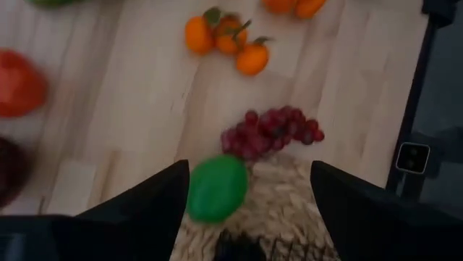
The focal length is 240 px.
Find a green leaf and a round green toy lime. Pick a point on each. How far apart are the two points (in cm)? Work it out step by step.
Green leaf: pixel (213, 14), depth ≈ 28.4 cm
Round green toy lime: pixel (219, 175), depth ≈ 26.0 cm
Offset in the image plane ≈ 19.1 cm
Depth offset = 28.4 - 26.0 = 2.4 cm
Straight-line distance = sqrt(offset in the image plane^2 + depth offset^2) = sqrt(19.1^2 + 2.4^2) = 19.3 cm
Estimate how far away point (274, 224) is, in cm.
33.2
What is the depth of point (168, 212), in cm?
8.0
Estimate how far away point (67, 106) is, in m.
0.290
